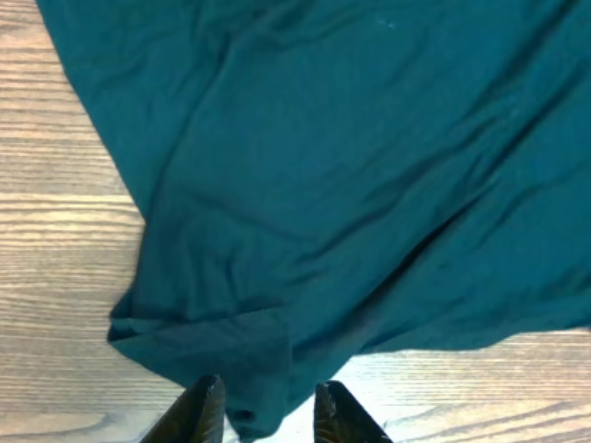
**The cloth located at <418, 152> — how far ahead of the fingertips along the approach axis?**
28.1 cm

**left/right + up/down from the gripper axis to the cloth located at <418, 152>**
11.4 cm to the right; 3.0 cm down

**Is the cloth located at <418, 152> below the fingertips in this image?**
no

